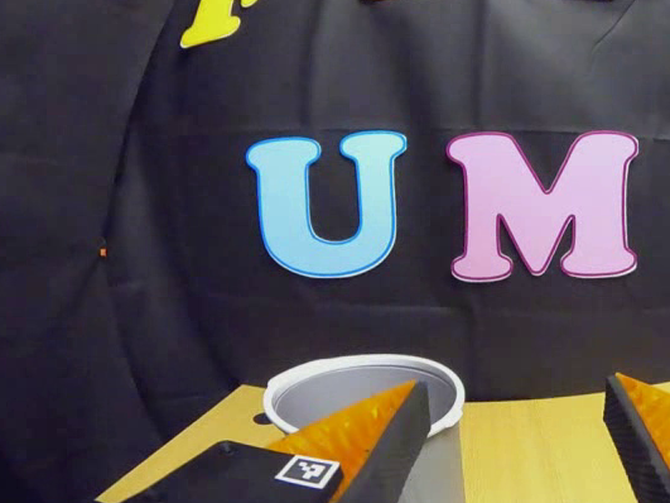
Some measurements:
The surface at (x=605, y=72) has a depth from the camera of 342 millimetres.
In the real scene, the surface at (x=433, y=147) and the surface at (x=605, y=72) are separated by 231 millimetres, point to point.
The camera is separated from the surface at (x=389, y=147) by 452 millimetres.
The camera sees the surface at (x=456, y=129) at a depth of 422 millimetres.
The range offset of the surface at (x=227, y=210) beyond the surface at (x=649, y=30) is 239 millimetres.
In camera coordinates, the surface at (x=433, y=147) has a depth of 435 millimetres.
